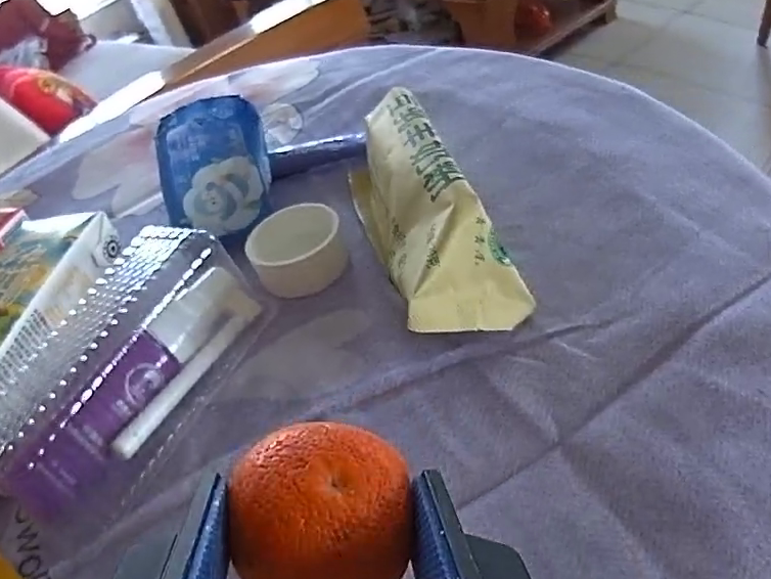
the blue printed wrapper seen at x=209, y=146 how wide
5.0 centimeters.

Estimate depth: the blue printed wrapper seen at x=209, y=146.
27.8 centimeters.

